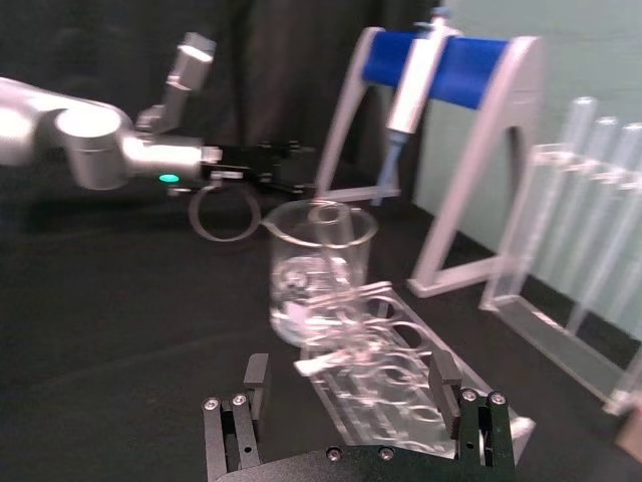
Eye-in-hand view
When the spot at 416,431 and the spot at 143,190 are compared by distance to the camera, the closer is the spot at 416,431.
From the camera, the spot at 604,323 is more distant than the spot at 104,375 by ten centimetres.
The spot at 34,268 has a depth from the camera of forty-six centimetres.
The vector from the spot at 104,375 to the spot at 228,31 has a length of seventy-two centimetres.
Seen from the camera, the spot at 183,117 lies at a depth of eighty-five centimetres.
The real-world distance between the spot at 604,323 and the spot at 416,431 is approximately twenty-nine centimetres.
